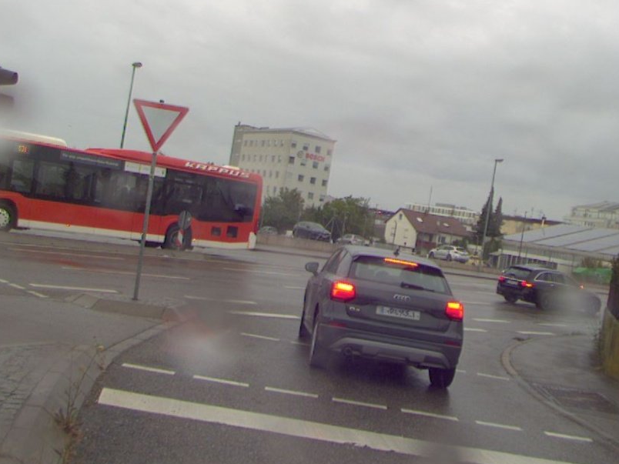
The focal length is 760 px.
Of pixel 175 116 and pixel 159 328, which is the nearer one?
pixel 159 328

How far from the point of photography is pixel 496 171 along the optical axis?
5366 cm

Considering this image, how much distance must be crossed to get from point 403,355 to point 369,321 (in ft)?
1.75

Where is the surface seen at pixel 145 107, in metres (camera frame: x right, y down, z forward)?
(-2.41, -1.78, 11.32)

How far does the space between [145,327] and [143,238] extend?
16525 millimetres

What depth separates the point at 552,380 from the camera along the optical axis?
37.8 feet

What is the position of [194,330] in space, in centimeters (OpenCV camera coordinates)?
(-155, 129, 1044)

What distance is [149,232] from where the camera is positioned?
85.8 ft

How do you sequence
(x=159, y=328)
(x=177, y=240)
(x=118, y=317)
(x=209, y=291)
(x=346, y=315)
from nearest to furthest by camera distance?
(x=346, y=315), (x=159, y=328), (x=118, y=317), (x=209, y=291), (x=177, y=240)

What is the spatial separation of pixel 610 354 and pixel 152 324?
759 centimetres

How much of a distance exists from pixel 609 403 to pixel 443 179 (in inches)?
237

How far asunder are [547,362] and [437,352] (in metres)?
5.99

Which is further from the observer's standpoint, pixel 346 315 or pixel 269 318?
pixel 269 318

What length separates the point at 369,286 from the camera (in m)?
8.70

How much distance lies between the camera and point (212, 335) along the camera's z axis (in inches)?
410

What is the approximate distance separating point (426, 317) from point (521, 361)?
17.0 feet

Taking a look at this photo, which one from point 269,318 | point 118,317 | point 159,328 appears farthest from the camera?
point 269,318

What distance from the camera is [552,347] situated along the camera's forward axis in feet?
53.6

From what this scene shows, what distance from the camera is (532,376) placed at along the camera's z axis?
457 inches

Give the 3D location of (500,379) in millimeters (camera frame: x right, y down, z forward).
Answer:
(2759, 2048, 10885)

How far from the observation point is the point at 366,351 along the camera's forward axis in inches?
339

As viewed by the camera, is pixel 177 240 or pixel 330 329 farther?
pixel 177 240

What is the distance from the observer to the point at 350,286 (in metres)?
8.79
